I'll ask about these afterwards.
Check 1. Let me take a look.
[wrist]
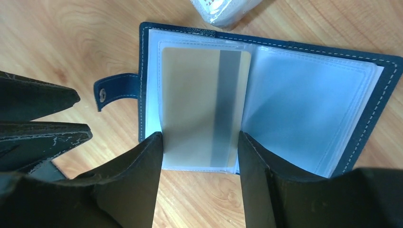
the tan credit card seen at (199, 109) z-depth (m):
0.134
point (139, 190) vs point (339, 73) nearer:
point (139, 190)
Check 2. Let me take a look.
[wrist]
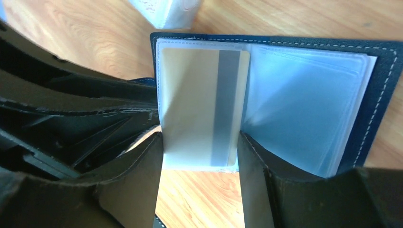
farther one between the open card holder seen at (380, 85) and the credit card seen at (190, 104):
credit card
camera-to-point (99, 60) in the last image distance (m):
0.245
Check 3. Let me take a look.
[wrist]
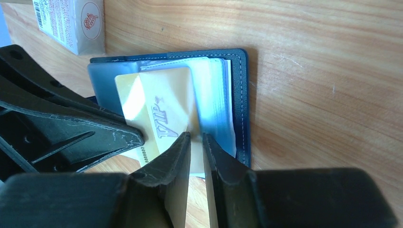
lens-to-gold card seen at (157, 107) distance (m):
0.149
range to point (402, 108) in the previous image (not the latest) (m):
0.092
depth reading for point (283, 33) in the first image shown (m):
0.122
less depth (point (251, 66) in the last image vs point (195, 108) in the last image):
point (251, 66) in the last image
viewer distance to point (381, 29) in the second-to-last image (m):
0.088
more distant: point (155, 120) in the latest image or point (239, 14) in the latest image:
point (155, 120) in the latest image
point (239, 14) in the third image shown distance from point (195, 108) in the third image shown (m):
0.065
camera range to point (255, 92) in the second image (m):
0.129
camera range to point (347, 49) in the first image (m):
0.113
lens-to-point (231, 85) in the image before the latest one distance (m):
0.129
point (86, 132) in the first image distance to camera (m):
0.126
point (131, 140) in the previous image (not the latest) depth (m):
0.160
